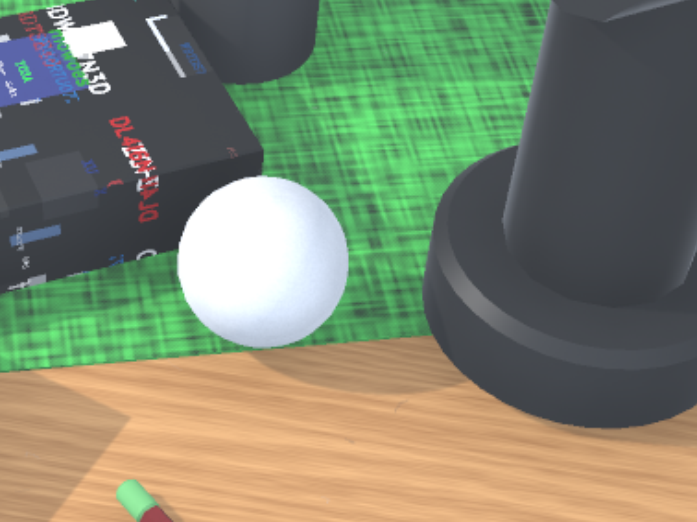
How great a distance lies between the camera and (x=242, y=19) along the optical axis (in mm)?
614

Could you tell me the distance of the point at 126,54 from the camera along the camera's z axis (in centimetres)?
58.2

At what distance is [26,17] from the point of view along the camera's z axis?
59.1 cm

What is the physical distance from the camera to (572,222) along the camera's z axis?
1.654ft

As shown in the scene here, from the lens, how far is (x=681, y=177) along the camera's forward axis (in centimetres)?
48.9

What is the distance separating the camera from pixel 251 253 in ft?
1.665

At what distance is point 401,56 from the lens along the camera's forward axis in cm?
65.5
